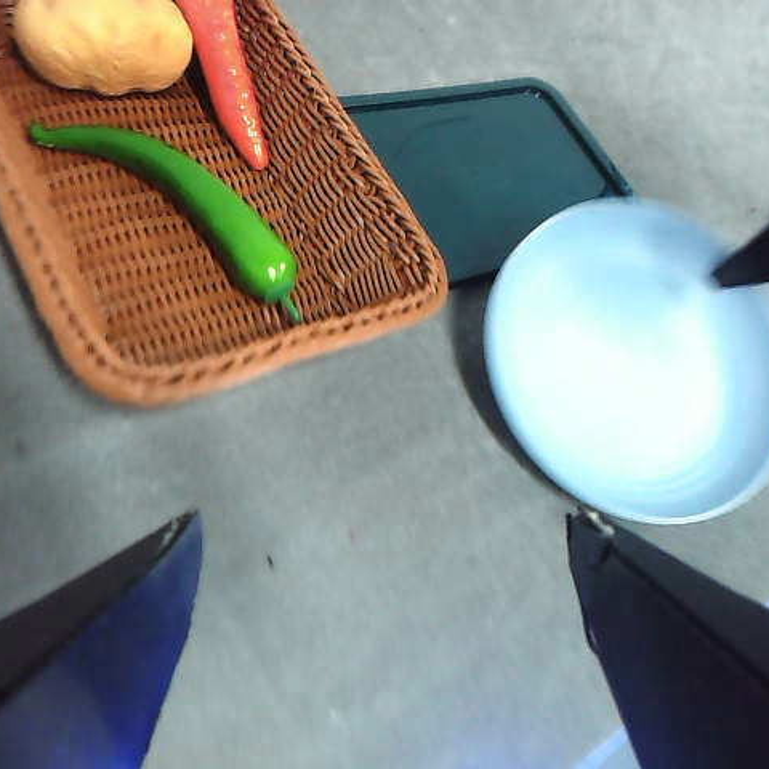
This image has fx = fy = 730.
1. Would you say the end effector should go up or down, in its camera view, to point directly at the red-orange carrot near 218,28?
Up
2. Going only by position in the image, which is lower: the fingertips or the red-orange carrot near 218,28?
The fingertips
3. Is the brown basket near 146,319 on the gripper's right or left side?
Left
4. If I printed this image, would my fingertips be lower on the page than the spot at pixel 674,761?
No
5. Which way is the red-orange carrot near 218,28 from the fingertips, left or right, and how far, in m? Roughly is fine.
Left 0.10 m
